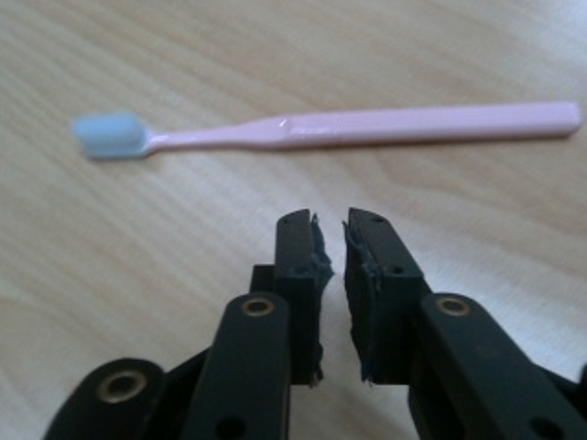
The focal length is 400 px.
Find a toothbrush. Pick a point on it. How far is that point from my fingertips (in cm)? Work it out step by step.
Where the fingertips would meet: pixel (326, 242), depth ~ 11.2 cm
Toothbrush: pixel (112, 134), depth ~ 15.1 cm
Ahead = object depth - fingertip depth = 15.1 - 11.2 = 3.9 cm
Right of the fingertips ~ -7.8 cm
Down from the fingertips ~ -3.9 cm
Distance = sqrt(ahead**2 + right**2 + down**2) = sqrt(3.9**2 + (-7.8)**2 + (-3.9)**2) = 9.6 cm
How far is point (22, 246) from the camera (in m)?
0.15
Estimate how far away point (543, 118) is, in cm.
14.2
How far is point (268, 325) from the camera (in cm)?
6.5
